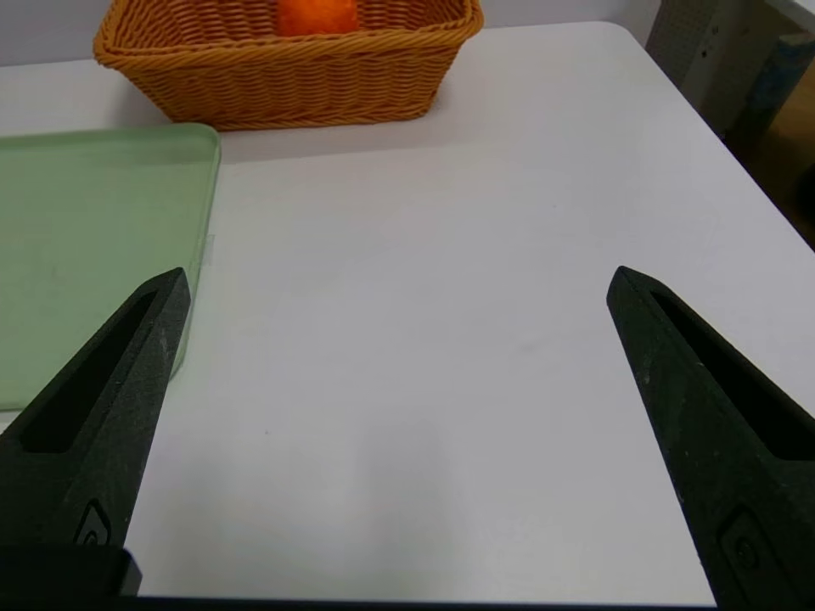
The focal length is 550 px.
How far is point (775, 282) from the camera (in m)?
0.34
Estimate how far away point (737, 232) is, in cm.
36.9
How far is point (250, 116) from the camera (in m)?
0.46
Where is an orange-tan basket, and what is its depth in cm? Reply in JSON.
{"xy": [233, 77], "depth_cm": 42.0}
